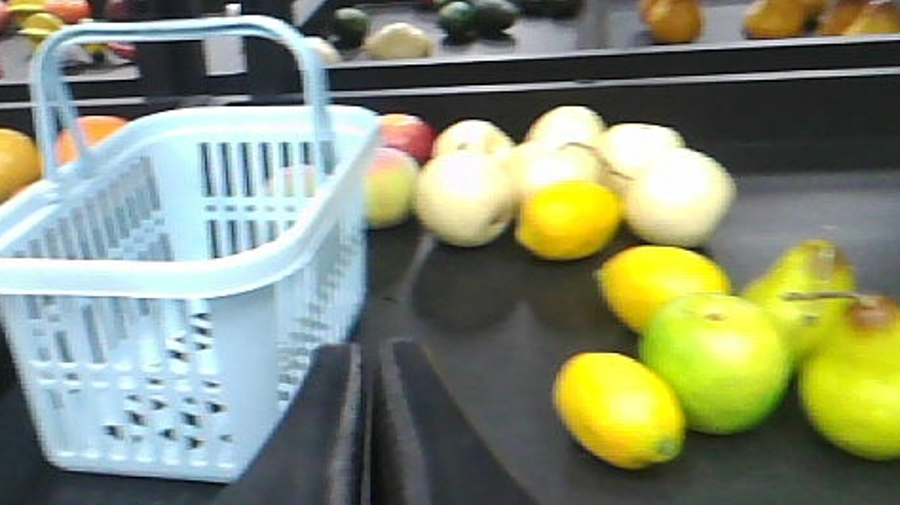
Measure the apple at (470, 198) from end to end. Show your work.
Real span ~ 8.4 cm
Opposite edges: (414, 198), (515, 198)
Span in the image = 515 - 414 = 101 px
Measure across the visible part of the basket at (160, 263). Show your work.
Real span ~ 25.9 cm
Opposite edges: (145, 476), (179, 21)
Span in the image = sqrt((179 - 145)**2 + (476 - 21)**2) = 456 px
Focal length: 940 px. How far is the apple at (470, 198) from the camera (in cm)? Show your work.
Distance = focal length * real span / span in the image = 940 * 8.4 / 101 = 78.2 cm
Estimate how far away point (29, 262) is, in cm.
48.3
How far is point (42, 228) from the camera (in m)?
0.585
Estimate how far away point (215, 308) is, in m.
0.477
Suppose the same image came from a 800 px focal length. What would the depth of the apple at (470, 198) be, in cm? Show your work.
Distance = focal length * real span / span in the image = 800 * 8.4 / 101 = 66.5 cm
